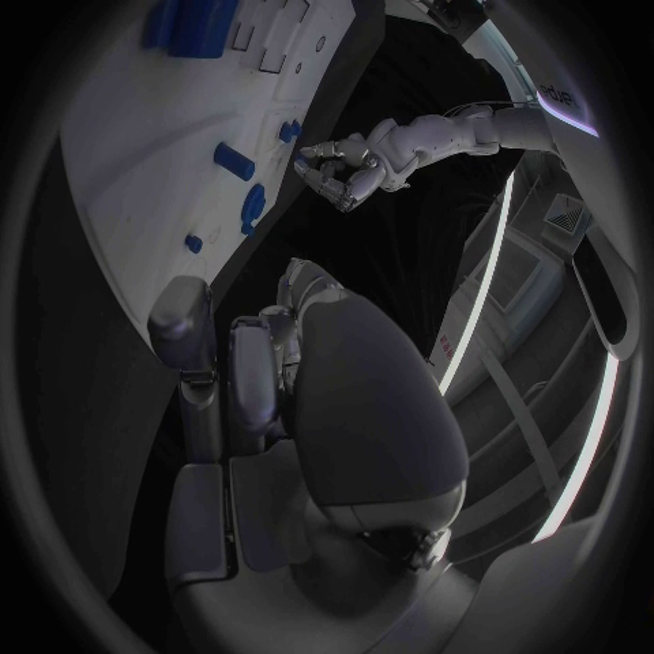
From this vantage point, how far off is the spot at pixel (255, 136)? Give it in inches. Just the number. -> 7.0
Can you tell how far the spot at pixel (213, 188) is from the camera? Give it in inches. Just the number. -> 5.8
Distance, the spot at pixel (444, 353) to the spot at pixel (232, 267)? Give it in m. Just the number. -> 2.655
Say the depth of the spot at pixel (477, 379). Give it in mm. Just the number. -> 1936
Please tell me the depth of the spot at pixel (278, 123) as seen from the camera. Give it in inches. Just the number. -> 7.6
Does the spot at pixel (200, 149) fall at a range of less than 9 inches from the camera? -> yep
